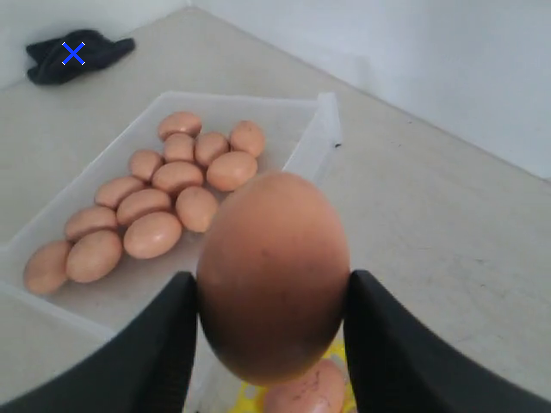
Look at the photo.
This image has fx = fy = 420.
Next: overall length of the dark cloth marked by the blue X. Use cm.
20.2 centimetres
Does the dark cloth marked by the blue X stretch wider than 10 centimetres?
No
